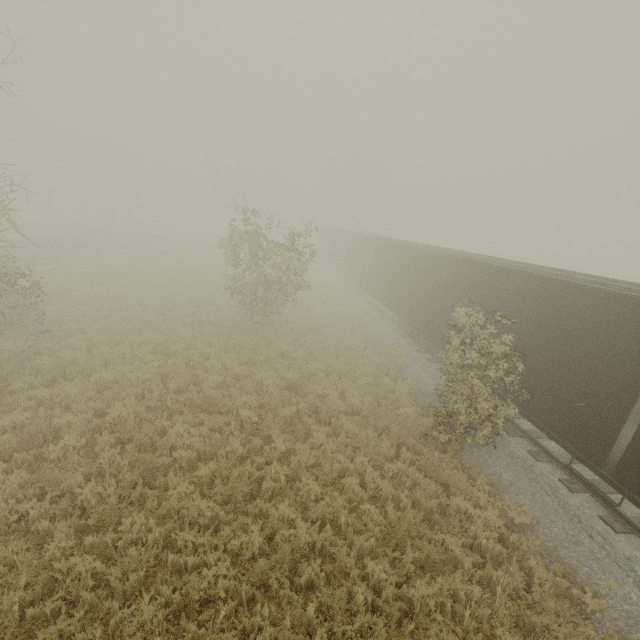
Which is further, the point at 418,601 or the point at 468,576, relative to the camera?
the point at 468,576

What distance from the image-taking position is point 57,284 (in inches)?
653

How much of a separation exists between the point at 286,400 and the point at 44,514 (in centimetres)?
579

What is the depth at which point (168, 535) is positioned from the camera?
18.2 ft

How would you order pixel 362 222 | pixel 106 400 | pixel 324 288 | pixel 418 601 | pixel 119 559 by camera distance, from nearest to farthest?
pixel 119 559, pixel 418 601, pixel 106 400, pixel 324 288, pixel 362 222

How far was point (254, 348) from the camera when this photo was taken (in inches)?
542

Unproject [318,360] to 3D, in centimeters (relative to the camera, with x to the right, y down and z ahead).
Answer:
(-6, 168, 1325)

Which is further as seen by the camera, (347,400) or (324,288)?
(324,288)

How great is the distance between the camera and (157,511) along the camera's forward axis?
5.86m

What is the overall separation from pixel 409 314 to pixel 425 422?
7000 mm

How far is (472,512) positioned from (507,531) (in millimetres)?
957

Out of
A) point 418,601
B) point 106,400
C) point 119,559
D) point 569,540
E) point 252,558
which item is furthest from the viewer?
point 106,400

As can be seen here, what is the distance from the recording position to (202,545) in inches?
217

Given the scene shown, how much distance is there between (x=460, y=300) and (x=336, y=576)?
9.67 m

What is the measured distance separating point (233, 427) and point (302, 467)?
2.29m

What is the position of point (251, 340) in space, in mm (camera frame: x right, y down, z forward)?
(-2955, 884, 13805)

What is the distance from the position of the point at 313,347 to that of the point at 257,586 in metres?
9.76

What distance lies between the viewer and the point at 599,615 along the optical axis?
538 cm

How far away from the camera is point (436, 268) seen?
13930 mm

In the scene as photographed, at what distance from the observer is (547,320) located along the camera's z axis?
834cm

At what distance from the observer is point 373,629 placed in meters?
4.61

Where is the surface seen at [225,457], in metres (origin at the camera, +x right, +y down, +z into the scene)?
(-2.17, 3.16, 7.35)
